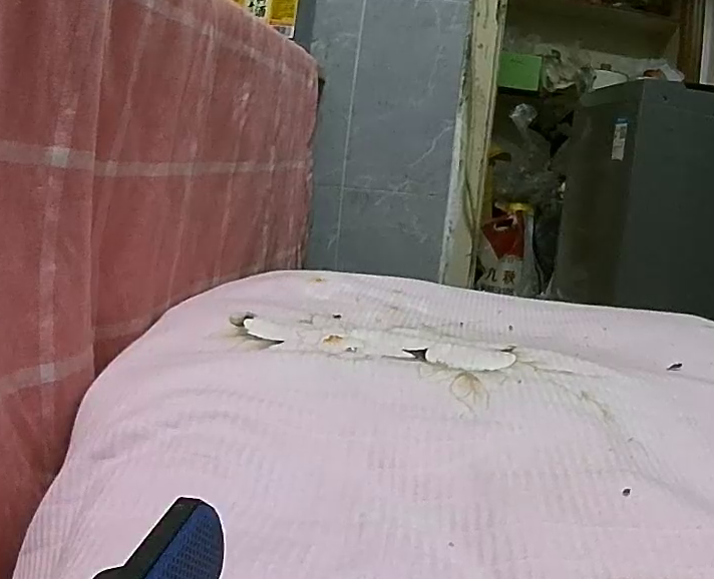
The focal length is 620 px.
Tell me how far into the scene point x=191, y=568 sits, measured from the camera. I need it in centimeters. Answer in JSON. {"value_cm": 10.4}
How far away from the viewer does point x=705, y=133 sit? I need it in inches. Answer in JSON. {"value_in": 44.7}
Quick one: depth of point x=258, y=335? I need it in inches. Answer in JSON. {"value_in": 14.4}
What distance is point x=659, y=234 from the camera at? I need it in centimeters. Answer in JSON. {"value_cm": 119.0}
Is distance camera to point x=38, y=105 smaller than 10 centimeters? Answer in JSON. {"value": false}
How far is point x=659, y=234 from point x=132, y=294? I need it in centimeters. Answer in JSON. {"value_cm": 111.9}
